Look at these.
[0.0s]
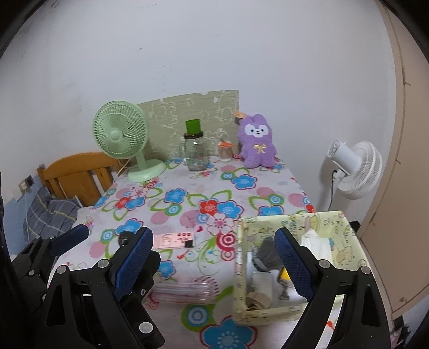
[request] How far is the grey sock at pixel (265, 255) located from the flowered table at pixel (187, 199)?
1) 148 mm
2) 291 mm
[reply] 2
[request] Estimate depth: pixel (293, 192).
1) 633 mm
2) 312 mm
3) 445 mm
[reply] 3
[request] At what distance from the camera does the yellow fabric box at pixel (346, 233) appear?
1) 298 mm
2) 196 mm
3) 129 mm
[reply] 2
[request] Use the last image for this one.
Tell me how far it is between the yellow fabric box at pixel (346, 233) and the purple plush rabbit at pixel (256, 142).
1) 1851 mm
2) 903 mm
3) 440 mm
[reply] 3
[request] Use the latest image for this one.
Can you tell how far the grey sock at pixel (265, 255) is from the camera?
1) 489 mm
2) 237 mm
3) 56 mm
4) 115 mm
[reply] 2
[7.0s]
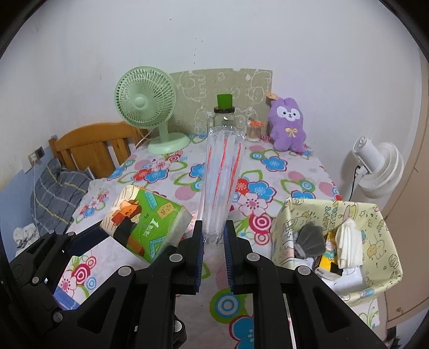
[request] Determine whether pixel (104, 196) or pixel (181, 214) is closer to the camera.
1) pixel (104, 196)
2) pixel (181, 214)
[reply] 2
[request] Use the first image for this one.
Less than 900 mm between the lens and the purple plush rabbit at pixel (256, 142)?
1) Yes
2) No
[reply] 1
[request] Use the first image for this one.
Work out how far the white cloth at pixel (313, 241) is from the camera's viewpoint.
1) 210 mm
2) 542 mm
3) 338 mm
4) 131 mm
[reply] 1
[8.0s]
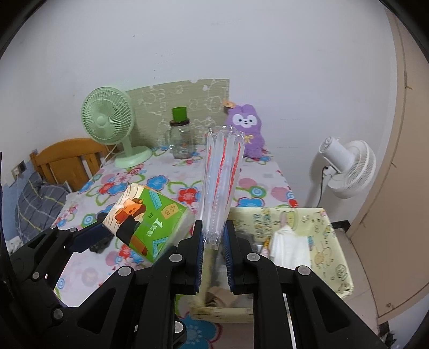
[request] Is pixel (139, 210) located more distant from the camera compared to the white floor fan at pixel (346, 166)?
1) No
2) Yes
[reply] 1
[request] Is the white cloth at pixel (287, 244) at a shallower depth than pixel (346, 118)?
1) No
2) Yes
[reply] 2
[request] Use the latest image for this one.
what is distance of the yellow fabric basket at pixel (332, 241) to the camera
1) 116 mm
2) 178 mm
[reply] 2
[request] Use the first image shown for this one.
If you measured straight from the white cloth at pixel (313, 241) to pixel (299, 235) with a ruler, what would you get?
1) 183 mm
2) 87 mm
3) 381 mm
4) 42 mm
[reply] 4
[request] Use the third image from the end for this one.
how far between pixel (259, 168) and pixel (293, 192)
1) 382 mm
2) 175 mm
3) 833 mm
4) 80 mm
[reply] 2
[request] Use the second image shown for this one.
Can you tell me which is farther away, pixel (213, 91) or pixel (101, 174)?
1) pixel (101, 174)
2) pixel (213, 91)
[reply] 1
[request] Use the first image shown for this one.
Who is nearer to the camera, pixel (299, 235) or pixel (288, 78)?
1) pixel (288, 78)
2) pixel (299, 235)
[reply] 2
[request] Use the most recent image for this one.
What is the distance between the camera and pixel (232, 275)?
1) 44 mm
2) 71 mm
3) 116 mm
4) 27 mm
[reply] 2
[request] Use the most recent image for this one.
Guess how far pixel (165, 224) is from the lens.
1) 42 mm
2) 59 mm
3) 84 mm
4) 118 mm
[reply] 4
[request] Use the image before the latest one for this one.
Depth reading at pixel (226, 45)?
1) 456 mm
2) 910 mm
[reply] 1
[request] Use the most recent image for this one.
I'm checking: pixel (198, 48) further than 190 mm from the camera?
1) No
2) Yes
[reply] 2
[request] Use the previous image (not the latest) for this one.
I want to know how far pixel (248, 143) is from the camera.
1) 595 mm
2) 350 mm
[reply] 1
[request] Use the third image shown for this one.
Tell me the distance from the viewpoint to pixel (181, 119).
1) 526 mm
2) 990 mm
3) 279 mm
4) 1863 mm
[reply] 1
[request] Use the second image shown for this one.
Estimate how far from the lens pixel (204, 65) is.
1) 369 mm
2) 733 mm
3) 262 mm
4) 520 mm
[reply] 4
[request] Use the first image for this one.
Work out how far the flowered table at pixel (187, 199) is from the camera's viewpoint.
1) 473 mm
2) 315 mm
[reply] 1
